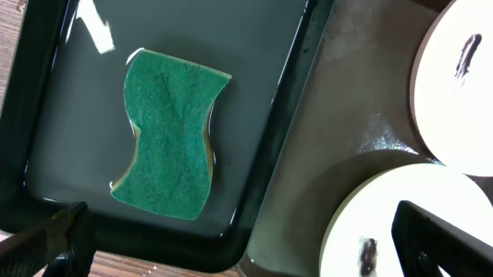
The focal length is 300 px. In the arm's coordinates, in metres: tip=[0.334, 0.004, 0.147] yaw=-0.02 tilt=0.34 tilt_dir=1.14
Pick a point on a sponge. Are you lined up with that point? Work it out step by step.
Sponge: pixel (174, 87)
Spot straight below the gripper: (215, 125)
Error right in the image ~ -0.031 m
Error up in the image ~ 0.032 m
Image right, in the arm's axes = (cos(yaw), sin(yaw)) = (cos(-0.02), sin(-0.02)) = (1.000, -0.020)
Image up, in the arm's axes = (-sin(yaw), cos(yaw)) = (0.020, 1.000)
Move = error right * image right + error up * image up = -0.031 * (1.000, -0.020) + 0.032 * (0.020, 1.000) = (-0.030, 0.033) m
Goal = tip + move = (0.334, 0.004) + (-0.030, 0.033) = (0.304, 0.037) m
Distance to move = sqrt((-0.030)**2 + 0.033**2) = 0.045 m
Lined up (within 0.02 m)? 0.045 >= 0.02, so no
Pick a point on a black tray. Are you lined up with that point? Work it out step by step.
Black tray: pixel (53, 167)
Spot straight below the gripper: (215, 125)
Error right in the image ~ -0.127 m
Error up in the image ~ -0.033 m
Image right, in the arm's axes = (cos(yaw), sin(yaw)) = (cos(-0.02), sin(-0.02)) = (1.000, -0.020)
Image up, in the arm's axes = (-sin(yaw), cos(yaw)) = (0.020, 1.000)
Move = error right * image right + error up * image up = -0.127 * (1.000, -0.020) + (-0.033) * (0.020, 1.000) = (-0.128, -0.030) m
Goal = tip + move = (0.334, 0.004) + (-0.128, -0.030) = (0.206, -0.026) m
Distance to move = sqrt((-0.128)**2 + (-0.030)**2) = 0.131 m
Lined up (within 0.02 m)? 0.131 >= 0.02, so no
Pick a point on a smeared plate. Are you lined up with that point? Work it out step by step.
Smeared plate: pixel (474, 86)
Spot straight below the gripper: (215, 125)
Error right in the image ~ 0.232 m
Error up in the image ~ 0.033 m
Image right, in the arm's axes = (cos(yaw), sin(yaw)) = (cos(-0.02), sin(-0.02)) = (1.000, -0.020)
Image up, in the arm's axes = (-sin(yaw), cos(yaw)) = (0.020, 1.000)
Move = error right * image right + error up * image up = 0.232 * (1.000, -0.020) + 0.033 * (0.020, 1.000) = (0.233, 0.028) m
Goal = tip + move = (0.334, 0.004) + (0.233, 0.028) = (0.567, 0.032) m
Distance to move = sqrt(0.233**2 + 0.028**2) = 0.235 m
Lined up (within 0.02 m)? 0.235 >= 0.02, so no
